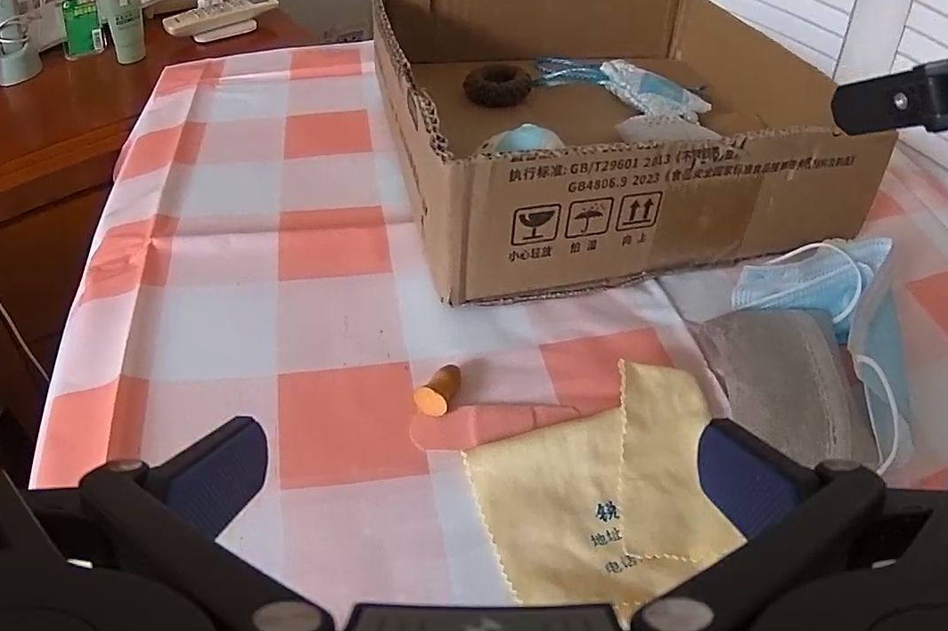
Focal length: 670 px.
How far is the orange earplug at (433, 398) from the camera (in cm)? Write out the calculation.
Real size ≈ 2.2 cm
Endpoints: (418, 412), (461, 375)
Apparent size = √((461 - 418)² + (412 - 375)²) = 57 px
Distance = focal length · real size / apparent size = 670 · 2.2 / 57 = 25.9 cm
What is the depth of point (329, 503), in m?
0.221
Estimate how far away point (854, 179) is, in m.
0.314
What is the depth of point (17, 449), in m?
0.631
